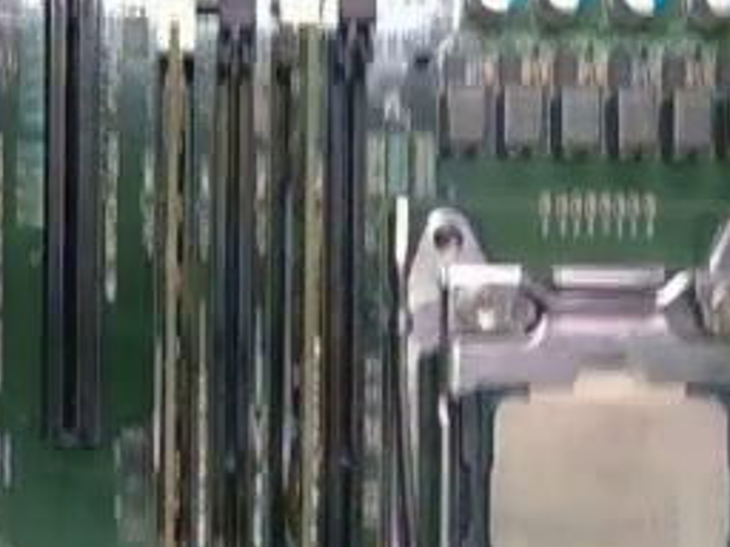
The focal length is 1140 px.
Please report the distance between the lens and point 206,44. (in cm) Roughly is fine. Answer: Approx. 20 centimeters
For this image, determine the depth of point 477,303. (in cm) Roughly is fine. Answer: Approx. 21 centimeters
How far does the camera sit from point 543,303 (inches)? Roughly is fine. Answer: Approx. 8 inches
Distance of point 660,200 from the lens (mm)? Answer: Approx. 215 millimeters
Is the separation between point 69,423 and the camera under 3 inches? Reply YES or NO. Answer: NO
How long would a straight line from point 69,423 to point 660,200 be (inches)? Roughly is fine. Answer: Approx. 5 inches
